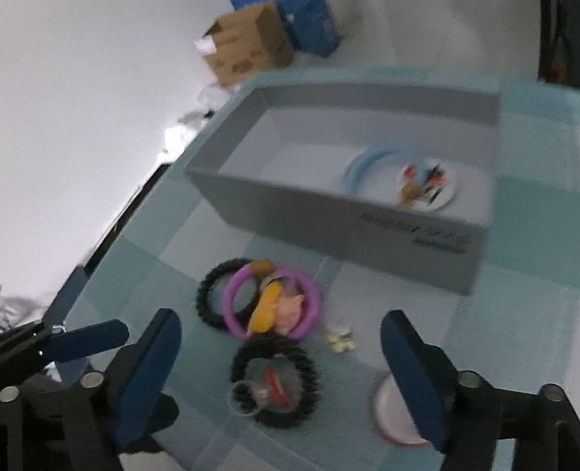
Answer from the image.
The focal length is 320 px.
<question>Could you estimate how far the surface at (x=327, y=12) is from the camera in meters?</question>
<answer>Approximately 1.096 meters.</answer>
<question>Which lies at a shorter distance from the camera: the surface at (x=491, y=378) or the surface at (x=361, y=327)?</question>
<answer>The surface at (x=491, y=378).</answer>
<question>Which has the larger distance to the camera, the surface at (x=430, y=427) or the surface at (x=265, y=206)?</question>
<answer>The surface at (x=265, y=206).</answer>
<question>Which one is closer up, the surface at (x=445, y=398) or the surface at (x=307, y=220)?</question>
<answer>The surface at (x=445, y=398).</answer>
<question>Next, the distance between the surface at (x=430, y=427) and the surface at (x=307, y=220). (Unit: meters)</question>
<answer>Approximately 0.123 meters.</answer>
